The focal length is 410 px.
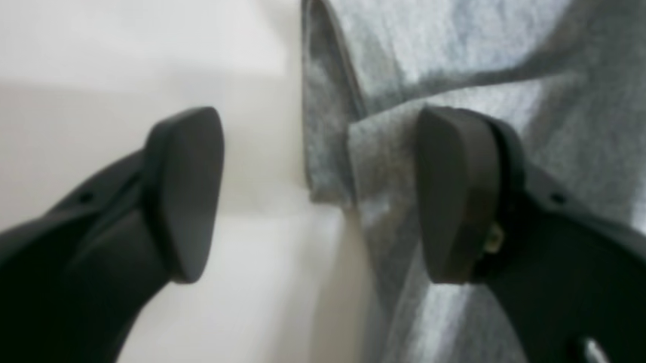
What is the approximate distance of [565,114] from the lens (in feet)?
0.385

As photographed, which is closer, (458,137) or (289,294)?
(458,137)

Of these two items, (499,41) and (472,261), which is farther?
(499,41)

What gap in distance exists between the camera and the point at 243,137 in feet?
0.408

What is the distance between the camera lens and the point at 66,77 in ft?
0.367

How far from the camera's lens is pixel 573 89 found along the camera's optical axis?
11.7cm

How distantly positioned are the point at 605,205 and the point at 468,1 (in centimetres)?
7.0

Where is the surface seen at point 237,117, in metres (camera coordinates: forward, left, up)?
(0.123, 0.026, 0.020)

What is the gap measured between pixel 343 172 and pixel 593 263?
7.4 centimetres

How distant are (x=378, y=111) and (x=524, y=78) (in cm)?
4.5

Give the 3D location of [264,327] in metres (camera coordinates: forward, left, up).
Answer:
(0.135, 0.019, -0.047)

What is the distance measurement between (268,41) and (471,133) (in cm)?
7.0

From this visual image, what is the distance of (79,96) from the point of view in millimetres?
113

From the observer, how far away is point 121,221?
7.4cm

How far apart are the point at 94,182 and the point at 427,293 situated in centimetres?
8.9

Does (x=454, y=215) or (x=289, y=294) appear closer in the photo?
(x=454, y=215)

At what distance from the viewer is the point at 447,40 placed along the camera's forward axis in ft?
0.401

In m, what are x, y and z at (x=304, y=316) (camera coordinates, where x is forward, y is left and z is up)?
(0.137, 0.006, -0.044)

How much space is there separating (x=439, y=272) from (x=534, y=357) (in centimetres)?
2.3

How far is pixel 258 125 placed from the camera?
0.125 m

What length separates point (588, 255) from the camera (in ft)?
0.212
